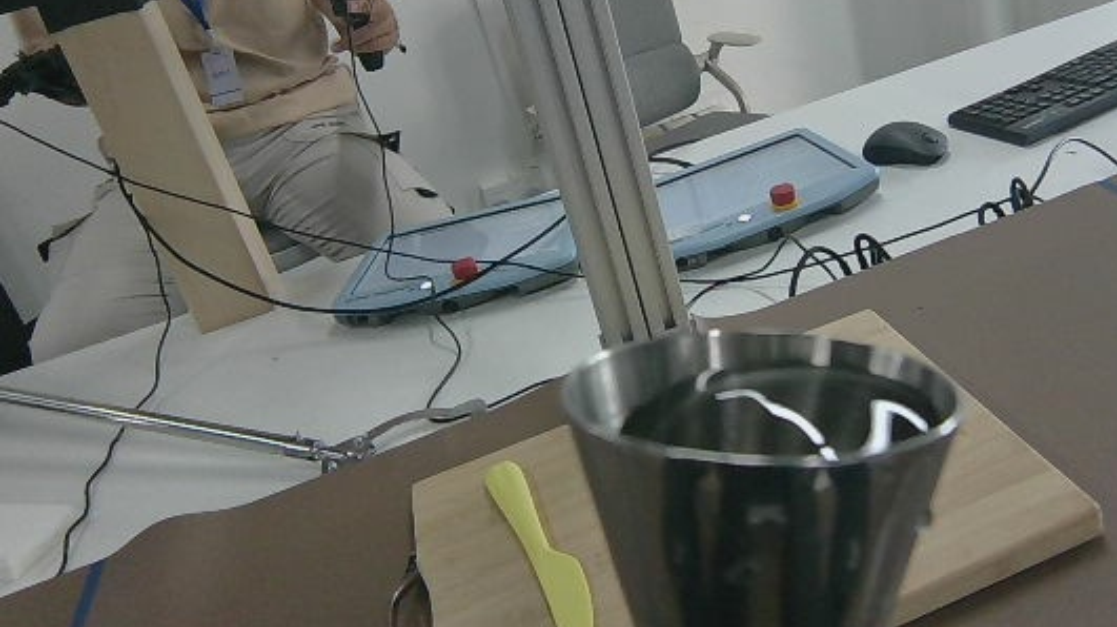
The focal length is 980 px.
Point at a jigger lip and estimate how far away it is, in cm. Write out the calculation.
Location: (596, 407)
Endpoints: (563, 387), (962, 409)
Size in the image = √((962 - 563)² + (409 - 387)²) = 400 px
Real size ≈ 11.3 cm
Depth = focal length · real size / size in the image = 980 · 11.3 / 400 = 27.7 cm
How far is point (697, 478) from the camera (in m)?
0.22
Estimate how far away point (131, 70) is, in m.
1.11
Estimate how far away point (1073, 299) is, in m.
0.67
